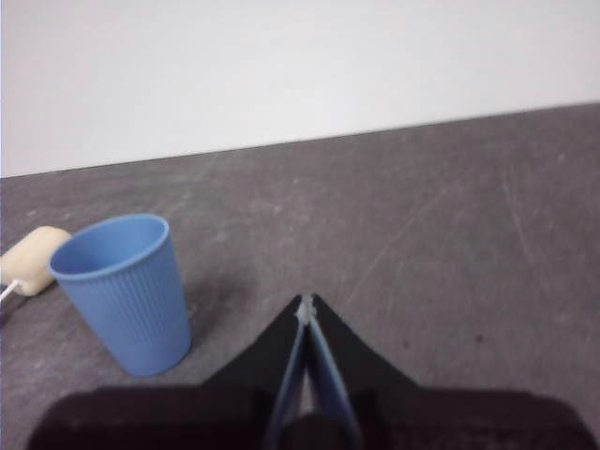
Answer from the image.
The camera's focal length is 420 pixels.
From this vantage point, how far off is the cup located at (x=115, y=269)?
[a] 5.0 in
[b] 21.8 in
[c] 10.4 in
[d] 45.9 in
[c]
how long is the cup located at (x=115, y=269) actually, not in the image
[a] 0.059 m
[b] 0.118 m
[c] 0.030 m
[b]
